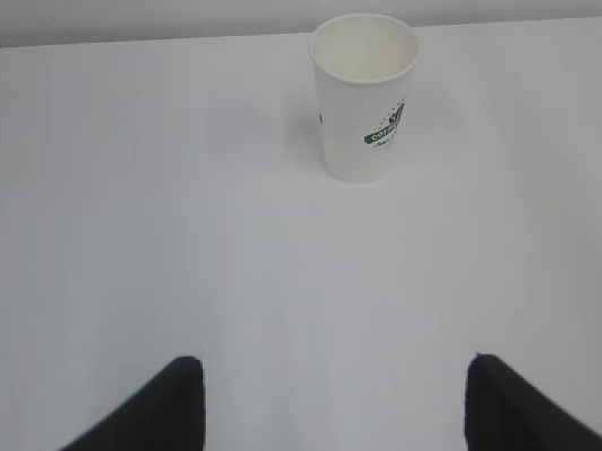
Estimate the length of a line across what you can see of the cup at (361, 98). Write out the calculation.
Physical span ≈ 6.8 cm
Opposite edges: (317, 98), (406, 98)
Apparent span = 406 − 317 = 89 px
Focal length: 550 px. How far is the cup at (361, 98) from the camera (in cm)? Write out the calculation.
Distance = focal length × physical span / apparent span = 550 × 6.8 / 89 = 42.0 cm
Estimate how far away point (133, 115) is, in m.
0.54
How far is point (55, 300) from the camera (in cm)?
40.6
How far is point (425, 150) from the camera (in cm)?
51.5
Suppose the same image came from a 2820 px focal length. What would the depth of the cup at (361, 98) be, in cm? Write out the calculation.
Distance = focal length × physical span / apparent span = 2820 × 6.8 / 89 = 215.5 cm
